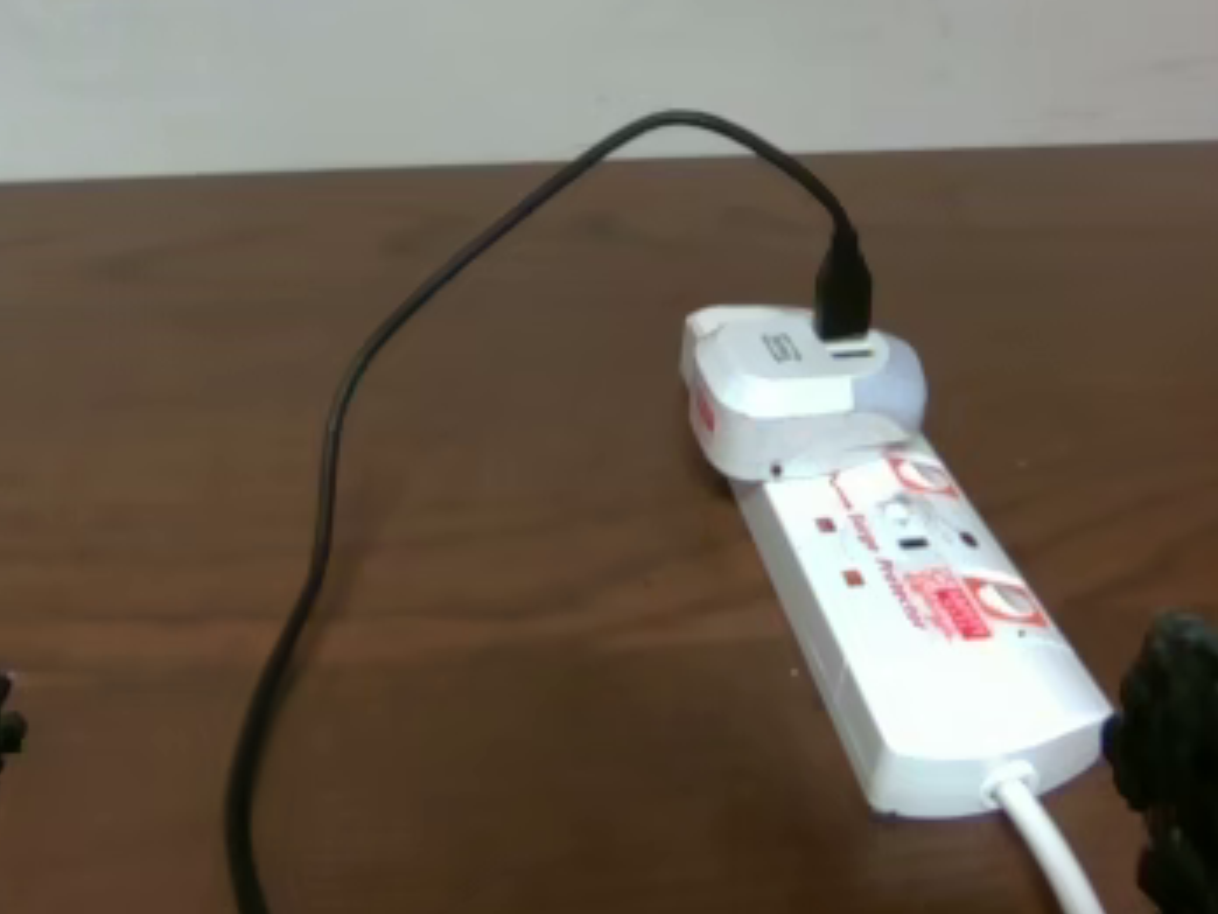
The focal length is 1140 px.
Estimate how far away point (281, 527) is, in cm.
37.0
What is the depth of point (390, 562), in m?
0.36
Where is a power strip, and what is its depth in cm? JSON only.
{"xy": [964, 698], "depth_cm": 27.8}
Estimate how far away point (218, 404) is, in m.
0.43
